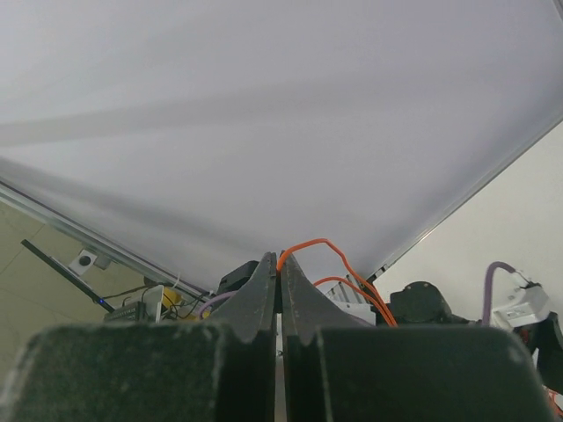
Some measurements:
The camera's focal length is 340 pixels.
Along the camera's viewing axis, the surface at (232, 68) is 64.8 cm out.
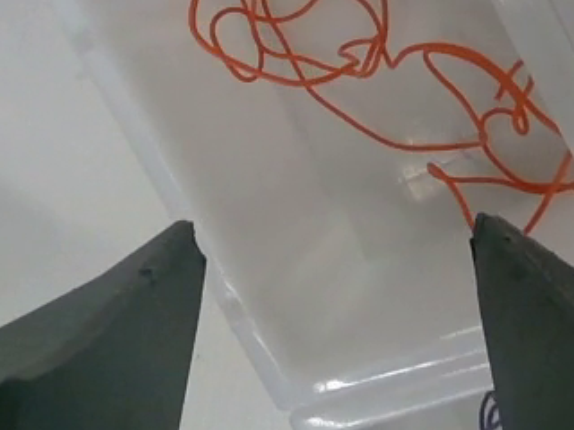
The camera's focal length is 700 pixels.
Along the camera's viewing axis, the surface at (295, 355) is 21.1 cm out.
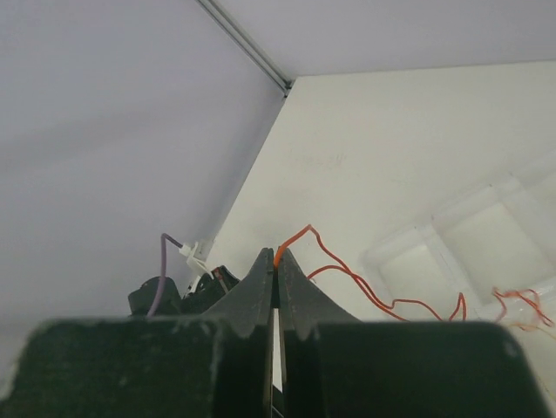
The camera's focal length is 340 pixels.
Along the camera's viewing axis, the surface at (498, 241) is 49.4 cm out.
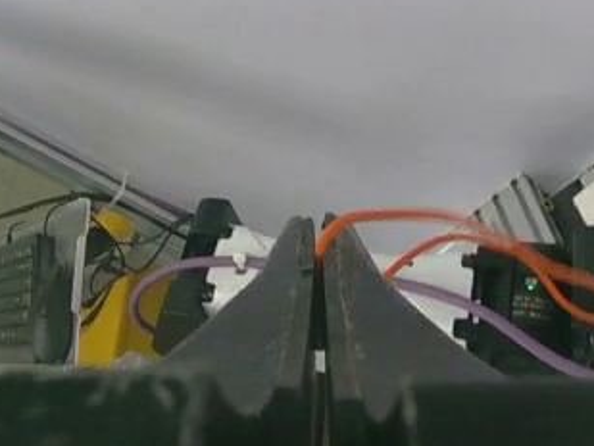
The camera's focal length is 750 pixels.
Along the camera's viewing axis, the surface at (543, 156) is 85.8 cm out.
